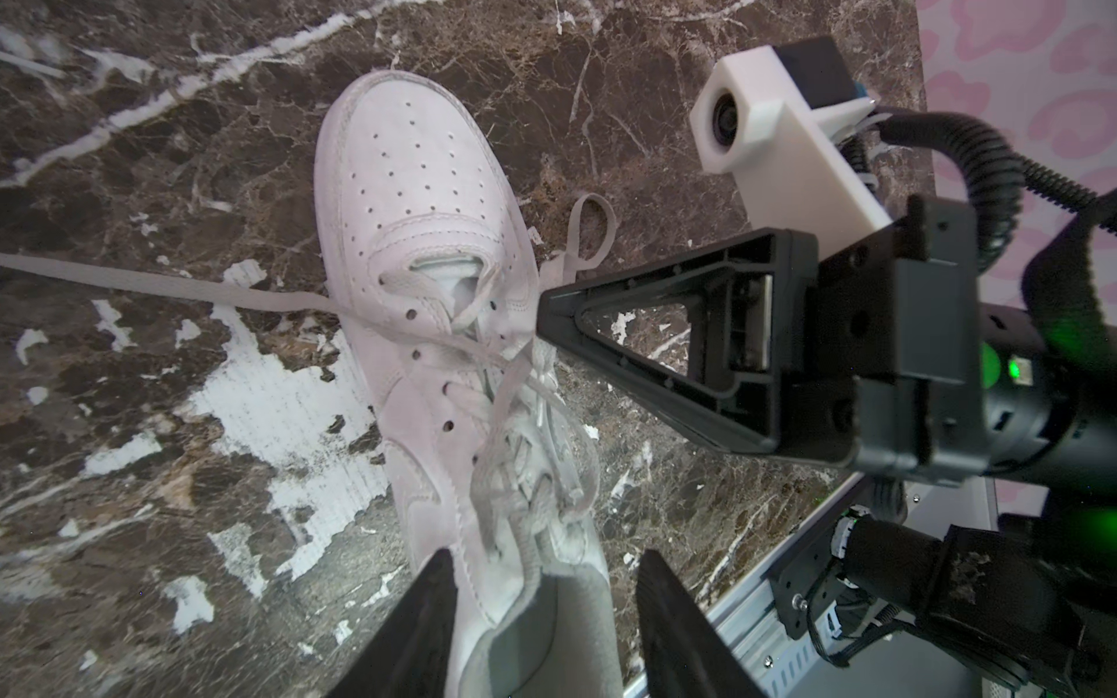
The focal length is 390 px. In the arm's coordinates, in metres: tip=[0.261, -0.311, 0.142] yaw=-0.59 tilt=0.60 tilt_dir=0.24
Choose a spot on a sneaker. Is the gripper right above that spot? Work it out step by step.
Sneaker: pixel (428, 255)
Going straight down, the gripper lands at: (499, 522)
Offset right in the picture ≈ -0.015 m
Offset up in the picture ≈ 0.080 m
Picture right, in the arm's axes = (cos(yaw), sin(yaw)) = (cos(-0.59), sin(-0.59)) = (0.831, -0.556)
Picture up, in the arm's axes = (-sin(yaw), cos(yaw)) = (0.556, 0.831)
Move = offset right · picture right + offset up · picture up = -0.015 · (0.831, -0.556) + 0.080 · (0.556, 0.831) = (0.032, 0.075) m
Goal = tip + move = (0.261, -0.311) + (0.032, 0.075) = (0.293, -0.236) m
Length of the move = √(0.032² + 0.075²) = 0.082 m
Lined up (within 0.02 m)? 0.082 ≥ 0.02, so no
